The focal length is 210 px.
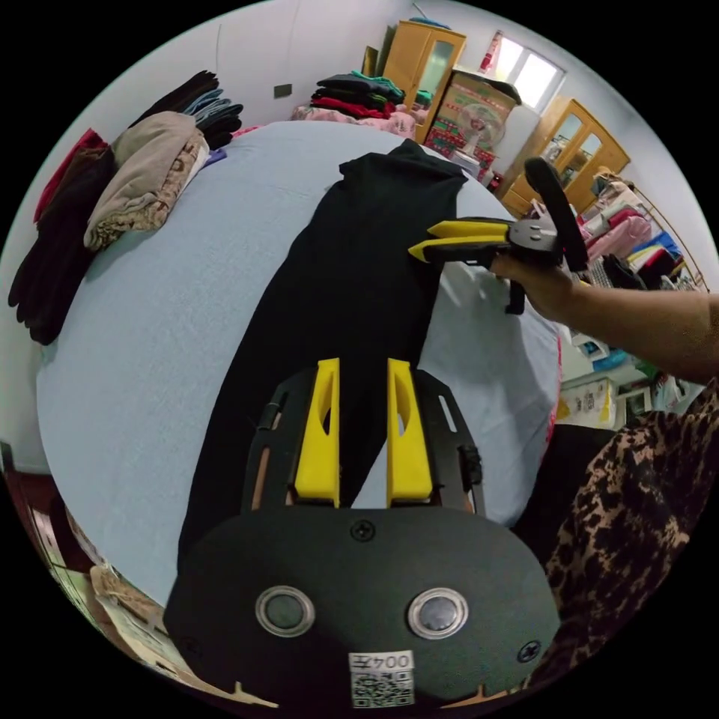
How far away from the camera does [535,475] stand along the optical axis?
0.702 ft

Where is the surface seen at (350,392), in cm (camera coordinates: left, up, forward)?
(1.0, -2.6, 20.8)

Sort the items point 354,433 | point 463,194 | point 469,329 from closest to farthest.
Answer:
point 354,433
point 469,329
point 463,194

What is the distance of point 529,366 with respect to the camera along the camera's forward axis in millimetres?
262

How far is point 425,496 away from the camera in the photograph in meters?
0.061

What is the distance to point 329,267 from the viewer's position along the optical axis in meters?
0.243

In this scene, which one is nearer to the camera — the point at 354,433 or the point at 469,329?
the point at 354,433

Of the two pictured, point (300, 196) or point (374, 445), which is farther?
point (300, 196)

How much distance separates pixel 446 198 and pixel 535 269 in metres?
0.306

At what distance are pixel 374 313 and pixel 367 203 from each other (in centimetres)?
21.8

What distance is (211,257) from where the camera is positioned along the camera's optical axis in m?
0.234

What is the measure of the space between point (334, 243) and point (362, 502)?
312 mm

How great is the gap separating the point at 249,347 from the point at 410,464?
0.199 metres

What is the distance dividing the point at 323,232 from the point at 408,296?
152mm

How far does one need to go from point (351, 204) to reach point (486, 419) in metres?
0.374

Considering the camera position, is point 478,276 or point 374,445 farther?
point 478,276

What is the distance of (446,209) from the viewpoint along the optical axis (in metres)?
0.330

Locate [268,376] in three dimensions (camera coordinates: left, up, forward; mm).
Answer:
(93, -10, 199)

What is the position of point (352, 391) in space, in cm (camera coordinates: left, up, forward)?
(0.9, -2.5, 20.9)

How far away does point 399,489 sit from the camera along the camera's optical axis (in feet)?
0.204

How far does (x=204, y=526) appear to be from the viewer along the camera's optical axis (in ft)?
0.476

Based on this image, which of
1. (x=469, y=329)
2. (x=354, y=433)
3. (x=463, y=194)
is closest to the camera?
(x=354, y=433)

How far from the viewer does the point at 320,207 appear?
27.6 cm
